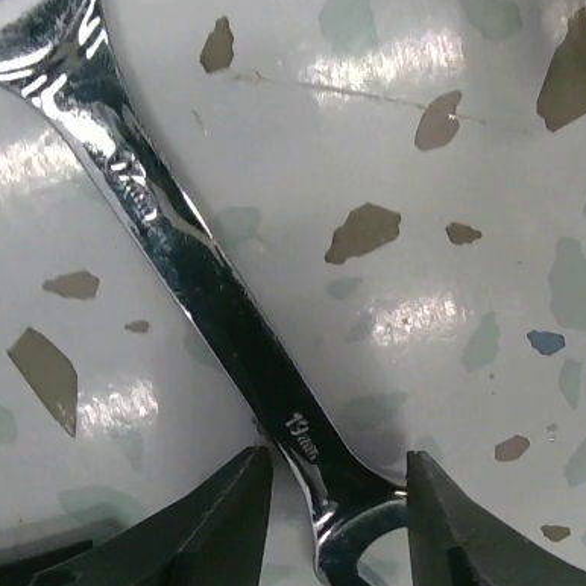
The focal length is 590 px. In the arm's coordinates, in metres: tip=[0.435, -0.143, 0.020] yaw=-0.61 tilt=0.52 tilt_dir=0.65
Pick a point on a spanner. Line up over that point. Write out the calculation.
Spanner: at (41, 46)
Spot straight below the gripper: (335, 455)
Gap right in the picture ≈ -0.056 m
Gap up in the picture ≈ 0.092 m
Picture right, in the arm's axes = (cos(yaw), sin(yaw)) = (cos(-0.61), sin(-0.61)) = (0.820, -0.573)
Picture up, in the arm's axes = (-sin(yaw), cos(yaw)) = (0.573, 0.820)
Move = gap right × picture right + gap up × picture up = -0.056 × (0.820, -0.573) + 0.092 × (0.573, 0.820) = (0.007, 0.108) m
New position = tip + move = (0.435, -0.143) + (0.007, 0.108) = (0.442, -0.035) m
Distance to move = √(0.007² + 0.108²) = 0.108 m
Lined up to begin with (within 0.02 m)? 0.108 ≥ 0.02, so no
